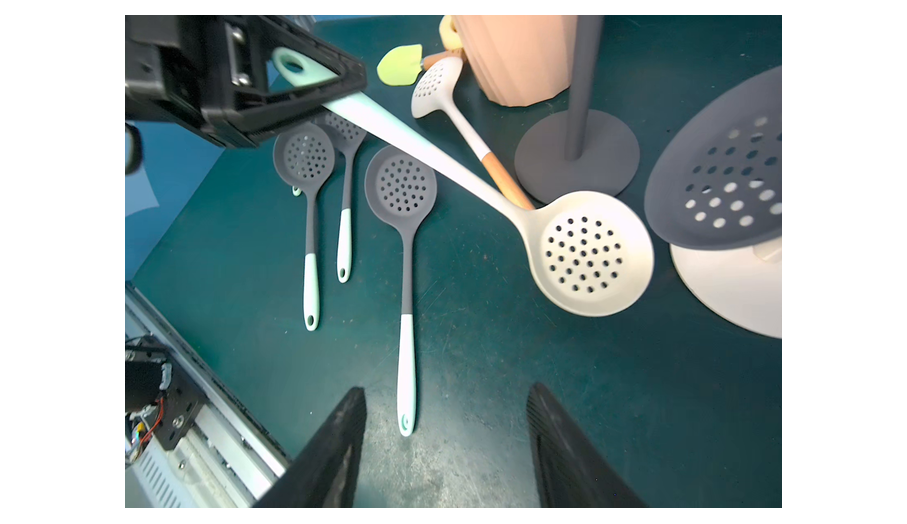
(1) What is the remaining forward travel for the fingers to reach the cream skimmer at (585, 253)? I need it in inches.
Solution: 6.6 in
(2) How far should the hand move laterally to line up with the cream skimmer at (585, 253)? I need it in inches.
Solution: 5.4 in right
